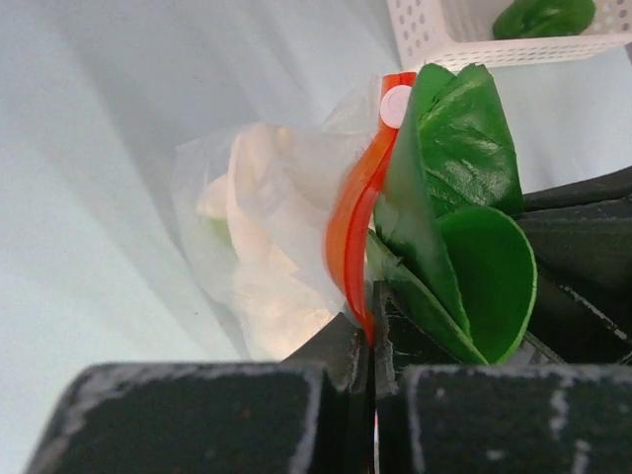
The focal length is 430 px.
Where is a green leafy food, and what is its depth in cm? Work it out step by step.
Pixel: (534, 19)
Opposite edges: (496, 19), (592, 19)
Apparent size = 592 − 496 = 96 px
Actual size ≈ 9.3 cm
Depth = focal length × actual size / apparent size = 430 × 9.3 / 96 = 41.7 cm
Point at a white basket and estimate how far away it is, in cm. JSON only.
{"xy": [441, 27], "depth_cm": 32.9}
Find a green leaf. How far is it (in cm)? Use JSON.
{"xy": [491, 254], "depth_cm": 13.9}
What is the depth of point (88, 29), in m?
0.297
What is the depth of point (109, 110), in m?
0.300
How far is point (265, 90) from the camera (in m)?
0.349
